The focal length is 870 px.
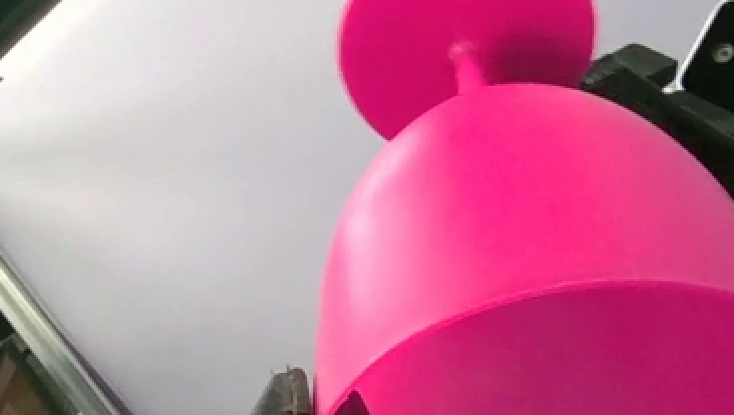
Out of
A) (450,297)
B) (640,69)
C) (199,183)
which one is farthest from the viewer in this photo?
(199,183)

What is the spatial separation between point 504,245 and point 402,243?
0.060ft

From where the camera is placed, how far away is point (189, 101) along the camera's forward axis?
84.2cm

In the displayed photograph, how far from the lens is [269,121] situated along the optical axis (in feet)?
2.73

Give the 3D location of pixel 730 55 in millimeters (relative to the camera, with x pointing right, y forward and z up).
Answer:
(146, 363, 60)

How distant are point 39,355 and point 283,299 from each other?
252mm

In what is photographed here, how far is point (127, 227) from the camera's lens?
855 millimetres

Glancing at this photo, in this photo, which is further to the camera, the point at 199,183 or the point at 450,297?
the point at 199,183

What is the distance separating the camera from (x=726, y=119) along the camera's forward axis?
0.31 m

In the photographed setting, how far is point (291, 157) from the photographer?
83.2cm

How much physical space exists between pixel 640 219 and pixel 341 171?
0.71 metres

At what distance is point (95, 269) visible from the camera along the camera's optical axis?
860 millimetres

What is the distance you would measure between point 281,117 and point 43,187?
25.5 centimetres

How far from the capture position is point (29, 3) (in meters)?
2.75

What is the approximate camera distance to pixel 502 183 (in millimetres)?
133

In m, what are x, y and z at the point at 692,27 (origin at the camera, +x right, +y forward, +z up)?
(0.284, 0.788, 0.155)

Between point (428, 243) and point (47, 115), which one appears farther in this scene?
point (47, 115)

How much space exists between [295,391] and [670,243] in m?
0.06

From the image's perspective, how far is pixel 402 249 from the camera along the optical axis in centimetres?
12.9

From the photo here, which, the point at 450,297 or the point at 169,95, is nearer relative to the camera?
the point at 450,297

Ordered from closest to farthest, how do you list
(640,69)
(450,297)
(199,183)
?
(450,297) < (640,69) < (199,183)

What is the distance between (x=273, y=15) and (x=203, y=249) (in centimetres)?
23.2

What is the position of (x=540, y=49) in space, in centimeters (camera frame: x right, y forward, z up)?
(4.8, 25.2, 4.4)
